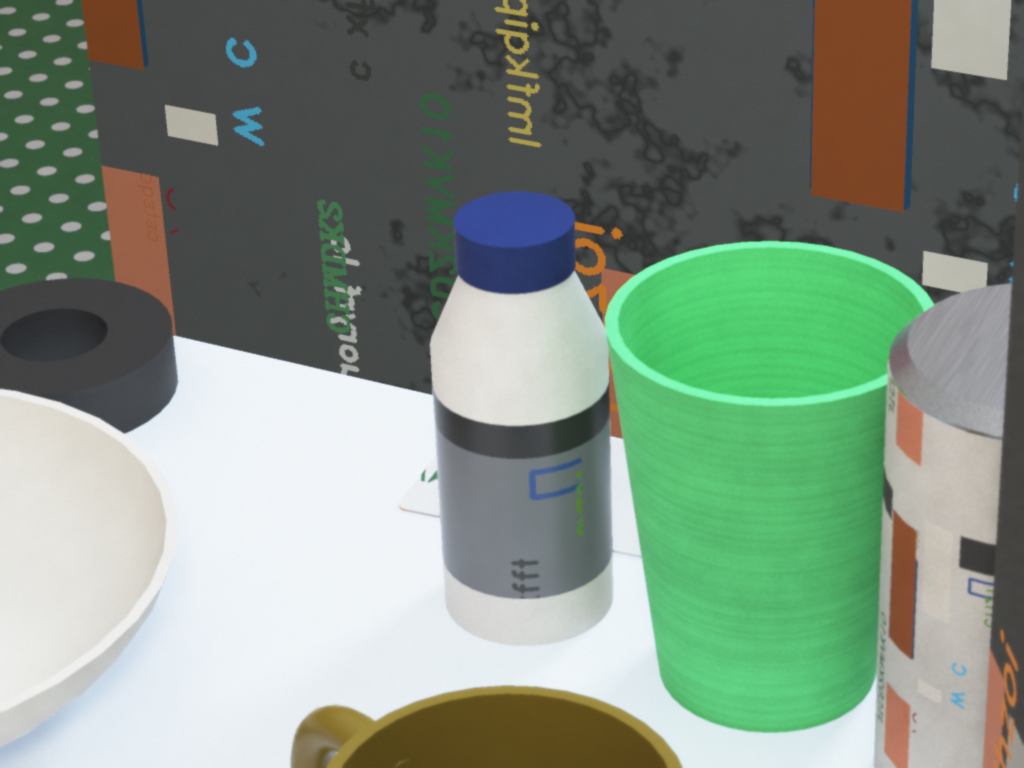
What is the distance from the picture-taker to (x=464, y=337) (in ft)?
2.337

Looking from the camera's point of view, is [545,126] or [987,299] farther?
[545,126]

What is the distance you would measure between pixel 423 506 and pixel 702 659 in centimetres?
12.7

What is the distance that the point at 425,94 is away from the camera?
4.023 ft

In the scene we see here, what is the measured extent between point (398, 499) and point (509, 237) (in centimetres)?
13.3

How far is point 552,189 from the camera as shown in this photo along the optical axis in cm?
122.0

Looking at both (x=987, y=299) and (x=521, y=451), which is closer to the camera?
(x=987, y=299)

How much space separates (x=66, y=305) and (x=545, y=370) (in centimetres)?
22.2

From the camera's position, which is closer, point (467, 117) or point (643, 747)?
point (643, 747)

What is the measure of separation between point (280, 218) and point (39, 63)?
160.6 centimetres

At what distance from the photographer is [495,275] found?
70.2 cm

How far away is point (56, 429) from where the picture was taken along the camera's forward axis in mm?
786

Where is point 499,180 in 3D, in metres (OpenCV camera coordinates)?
(-0.005, -0.087, 1.230)

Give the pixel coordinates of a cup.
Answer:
[760,472]

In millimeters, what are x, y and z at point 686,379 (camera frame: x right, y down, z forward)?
(44, -1, 725)

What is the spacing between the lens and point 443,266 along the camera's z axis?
1.267 meters

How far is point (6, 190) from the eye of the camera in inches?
102.46

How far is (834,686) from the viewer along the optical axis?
0.710m
